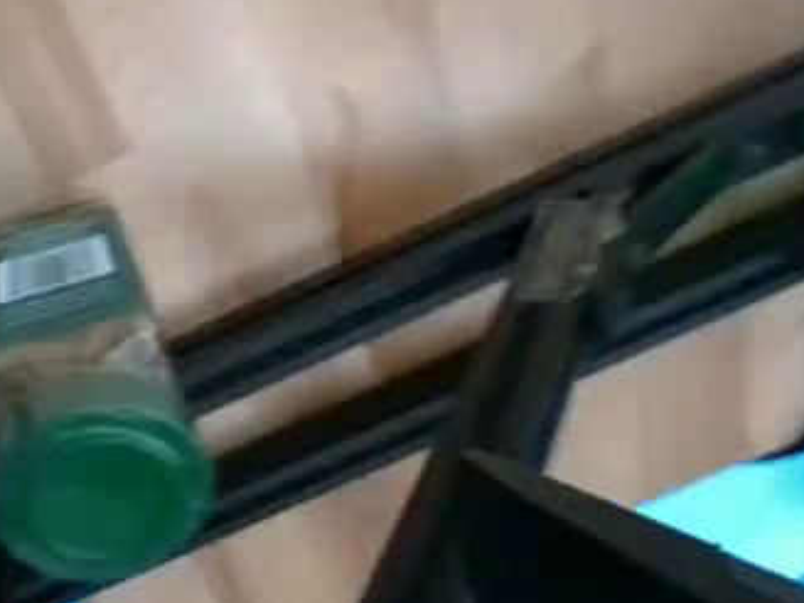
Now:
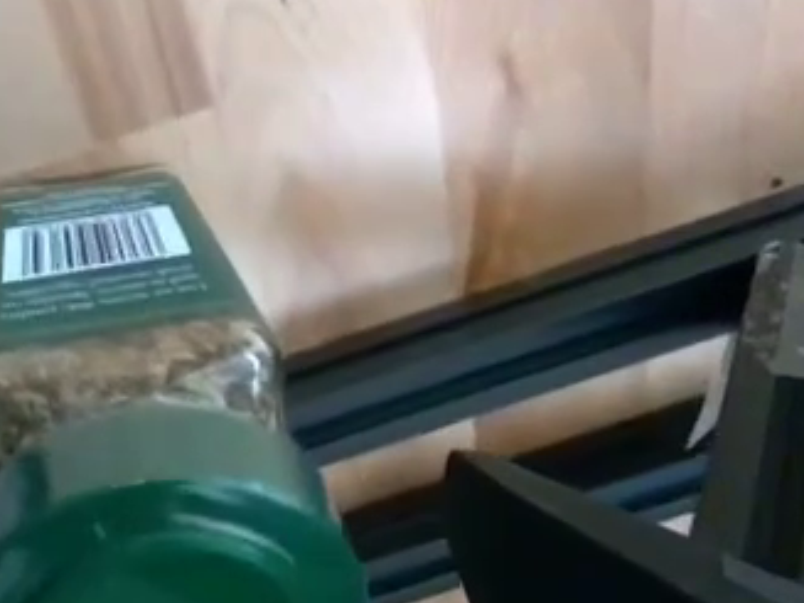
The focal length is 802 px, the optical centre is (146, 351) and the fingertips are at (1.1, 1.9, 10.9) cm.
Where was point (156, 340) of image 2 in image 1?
[88, 333]
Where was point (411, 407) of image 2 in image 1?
[311, 343]
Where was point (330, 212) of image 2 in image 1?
[229, 214]
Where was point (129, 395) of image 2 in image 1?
[75, 366]
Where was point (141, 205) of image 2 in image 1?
[84, 236]
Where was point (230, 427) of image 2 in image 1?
[128, 379]
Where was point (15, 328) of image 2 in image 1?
[6, 334]
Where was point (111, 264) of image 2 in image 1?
[64, 283]
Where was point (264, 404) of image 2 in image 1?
[157, 363]
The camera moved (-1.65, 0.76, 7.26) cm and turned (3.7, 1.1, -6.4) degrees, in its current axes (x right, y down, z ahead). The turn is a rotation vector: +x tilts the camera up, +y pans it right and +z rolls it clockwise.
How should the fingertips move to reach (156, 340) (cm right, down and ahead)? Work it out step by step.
In image 1: (88, 333)
Lens distortion: small
With the camera's turn undone = (88, 333) rotated by (-3.7, -1.1, 6.4) degrees = (72, 377)
Disparity in x = 72 - 156 = -84 px
Pixels from centre = 72 - 146 = -74 px
Depth = (focal length * move right - pixels from centre * move ahead) / disparity = (802 * (-1.65) - (-74) * 7.26) / (-84) = (-1323.3 - (-537.24)) / (-84) = -786.06 / (-84) = 9.4 cm
Right of the camera = (x - centre x) * depth / focal length = (156 - 146) * 9.4 / 802 = 0.1 cm
Down from the camera = (y - centre y) * depth / focal length = (340 - 351) * 9.4 / 802 = -0.1 cm
From the fingertips = (right, down, depth) - fingertips = (0.1, -0.1, 9.4) - (1.1, 1.9, 10.9) = (-1.0, -2.0, -1.5) cm
Between the fingers? no
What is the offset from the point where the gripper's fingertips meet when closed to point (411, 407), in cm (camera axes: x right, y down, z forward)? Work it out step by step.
In image 1: (311, 343)
Lens distortion: small
With the camera's turn undone = (311, 343) rotated by (-3.7, -1.1, 6.4) degrees = (292, 412)
Disparity in x = 292 - 411 = -119 px
Pixels from centre = 292 - 146 = 146 px
Depth = (focal length * move right - pixels from centre * move ahead) / disparity = (802 * (-1.65) - 146 * 7.26) / (-119) = (-1323.3 - 1059.96) / (-119) = -2383.26 / (-119) = 20.0 cm
Right of the camera = (x - centre x) * depth / focal length = (411 - 146) * 20.0 / 802 = 6.6 cm
Down from the camera = (y - centre y) * depth / focal length = (407 - 351) * 20.0 / 802 = 1.4 cm
From the fingertips = (right, down, depth) - fingertips = (6.6, 1.4, 20.0) - (1.1, 1.9, 10.9) = (5.5, -0.5, 9.1) cm
Between the fingers? no
